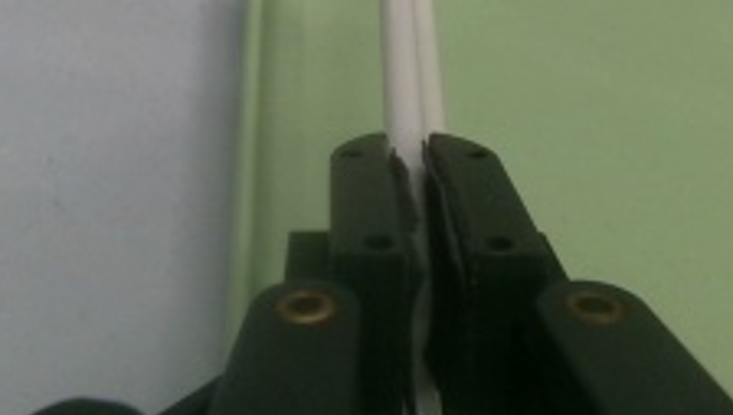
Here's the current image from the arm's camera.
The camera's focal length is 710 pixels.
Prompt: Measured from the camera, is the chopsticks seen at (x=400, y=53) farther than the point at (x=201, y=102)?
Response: no

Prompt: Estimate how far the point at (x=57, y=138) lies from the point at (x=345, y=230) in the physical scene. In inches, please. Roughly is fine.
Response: about 3 in

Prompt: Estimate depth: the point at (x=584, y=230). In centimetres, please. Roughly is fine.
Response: about 17 cm

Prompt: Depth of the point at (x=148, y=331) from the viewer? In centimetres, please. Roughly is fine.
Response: about 12 cm

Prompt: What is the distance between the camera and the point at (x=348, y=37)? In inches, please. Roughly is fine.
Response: about 6 in

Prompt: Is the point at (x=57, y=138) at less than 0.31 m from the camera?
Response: yes

